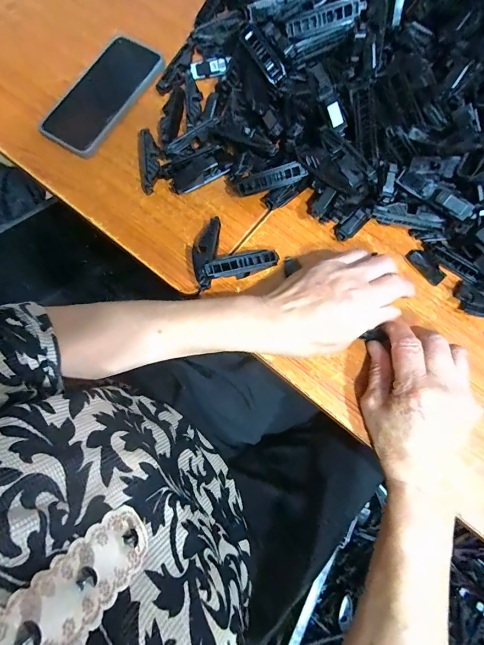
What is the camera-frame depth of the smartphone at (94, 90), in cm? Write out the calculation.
Opposite edges: (144, 45), (61, 145)
True size across the line of sight: about 15.7 cm
Apparent size = sqrt((144 - 61)^2 + (145 - 45)^2) = 130 px
Focal length: about 330 px
Distance from the camera = focal length * true size / apparent size = 330 * 15.7 / 130 = 39.9 cm
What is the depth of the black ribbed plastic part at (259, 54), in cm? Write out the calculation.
Opposite edges: (244, 26), (281, 80)
True size across the line of sight: about 7.3 cm
Apparent size = sqrt((281 - 244)^2 + (80 - 26)^2) = 65 px
Distance from the camera = focal length * true size / apparent size = 330 * 7.3 / 65 = 37.1 cm
